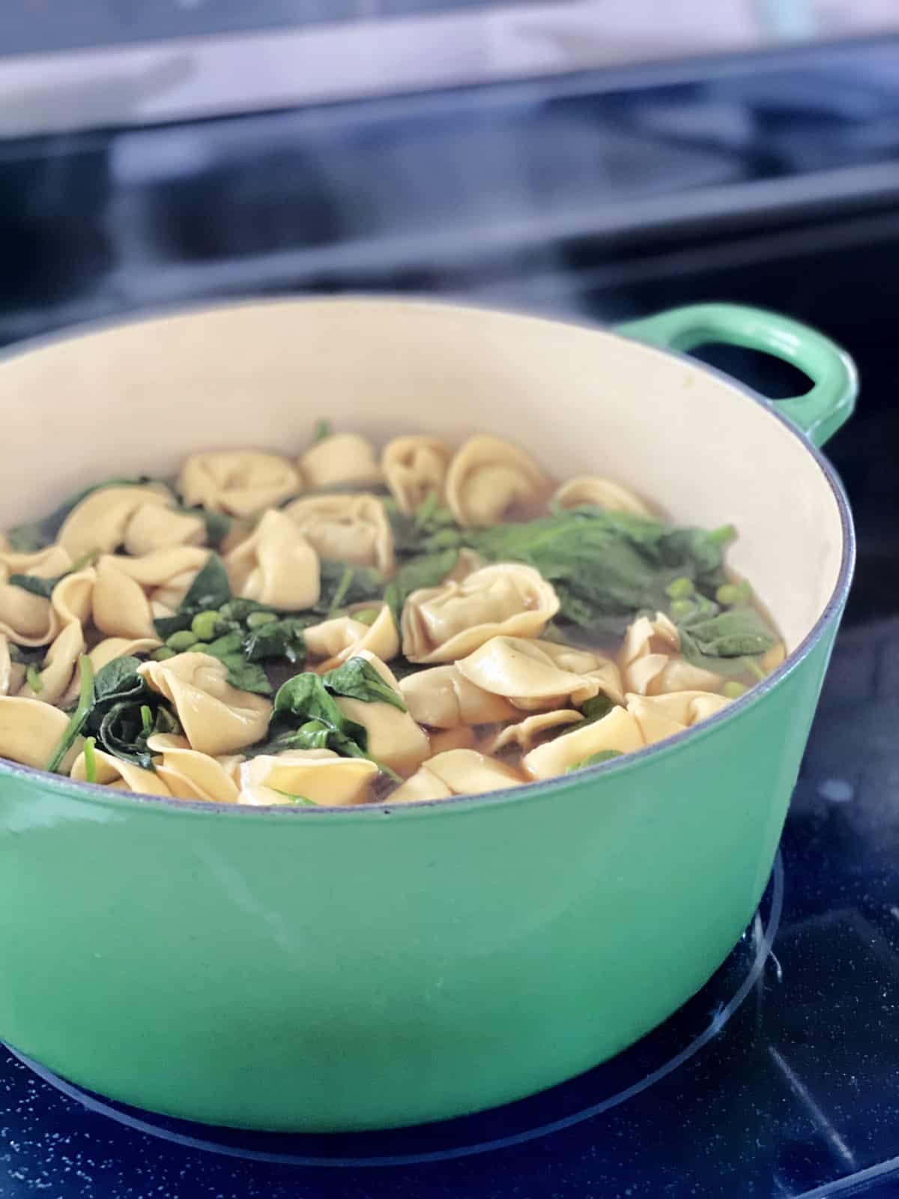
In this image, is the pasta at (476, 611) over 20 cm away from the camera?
yes
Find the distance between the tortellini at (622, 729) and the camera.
47.9 cm
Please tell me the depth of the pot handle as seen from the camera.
56.0 cm
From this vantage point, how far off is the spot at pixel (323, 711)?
49.2 cm
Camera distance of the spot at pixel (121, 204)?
64.6 cm
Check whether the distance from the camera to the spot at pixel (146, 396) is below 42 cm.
no
